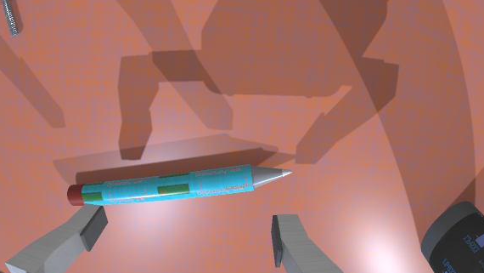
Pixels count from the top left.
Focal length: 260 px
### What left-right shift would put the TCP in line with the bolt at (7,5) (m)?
Looks like 0.104 metres left.

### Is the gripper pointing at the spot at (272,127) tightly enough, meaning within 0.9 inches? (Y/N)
N

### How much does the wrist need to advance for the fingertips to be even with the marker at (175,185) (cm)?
The marker at (175,185) is 1.6 centimetres ahead.

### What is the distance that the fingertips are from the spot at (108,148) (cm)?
Roughly 5.8 centimetres.

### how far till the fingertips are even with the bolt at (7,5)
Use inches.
Roughly 0.8 inches.

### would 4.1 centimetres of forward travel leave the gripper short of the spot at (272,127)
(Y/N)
N

